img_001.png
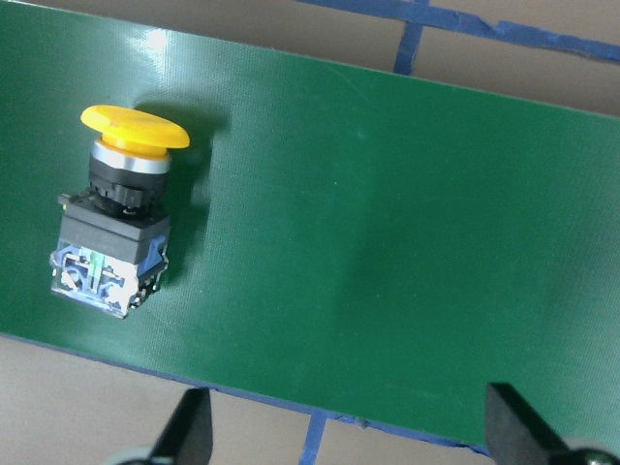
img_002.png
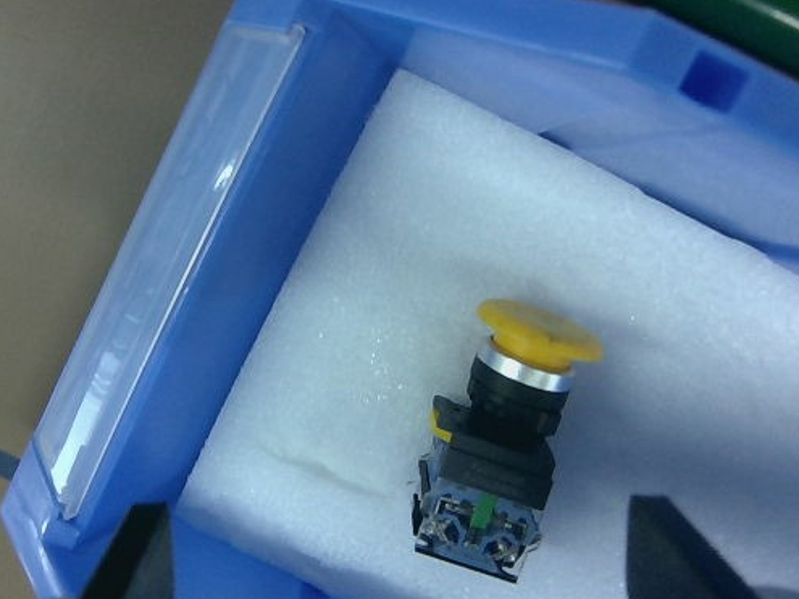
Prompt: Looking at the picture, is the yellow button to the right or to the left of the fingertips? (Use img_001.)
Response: Left

